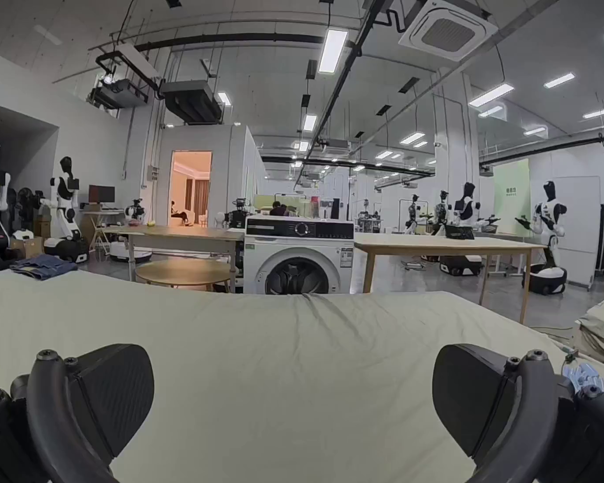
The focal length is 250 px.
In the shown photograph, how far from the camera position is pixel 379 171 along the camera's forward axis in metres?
8.01

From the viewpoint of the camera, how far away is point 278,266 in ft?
4.30

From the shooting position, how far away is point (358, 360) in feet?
1.58

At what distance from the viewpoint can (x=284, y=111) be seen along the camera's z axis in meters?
8.27

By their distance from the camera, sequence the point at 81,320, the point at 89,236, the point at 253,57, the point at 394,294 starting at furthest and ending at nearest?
the point at 253,57
the point at 89,236
the point at 394,294
the point at 81,320

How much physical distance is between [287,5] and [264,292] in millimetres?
4955

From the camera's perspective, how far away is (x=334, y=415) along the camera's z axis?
32.3 cm

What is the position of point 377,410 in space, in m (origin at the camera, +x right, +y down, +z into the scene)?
(0.122, 0.270, 0.330)

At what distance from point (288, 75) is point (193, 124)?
3332 millimetres

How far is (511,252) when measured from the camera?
4.544ft

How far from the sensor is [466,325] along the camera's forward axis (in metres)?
0.62

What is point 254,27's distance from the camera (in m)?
4.02

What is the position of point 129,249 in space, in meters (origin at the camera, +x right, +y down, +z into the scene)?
(-1.203, 0.075, 1.477)

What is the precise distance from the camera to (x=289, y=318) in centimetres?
69.3

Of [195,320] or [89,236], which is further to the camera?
[89,236]

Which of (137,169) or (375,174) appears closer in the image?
(137,169)

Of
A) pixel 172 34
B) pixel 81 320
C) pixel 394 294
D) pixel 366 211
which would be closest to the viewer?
pixel 81 320

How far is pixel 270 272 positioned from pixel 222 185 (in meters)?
5.21

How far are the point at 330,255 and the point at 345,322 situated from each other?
0.66 meters

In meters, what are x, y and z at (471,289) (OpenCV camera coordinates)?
(2.307, 0.684, 2.871)

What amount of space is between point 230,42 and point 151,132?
306.7cm

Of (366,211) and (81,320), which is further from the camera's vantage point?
(366,211)

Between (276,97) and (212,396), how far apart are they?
9.38 meters
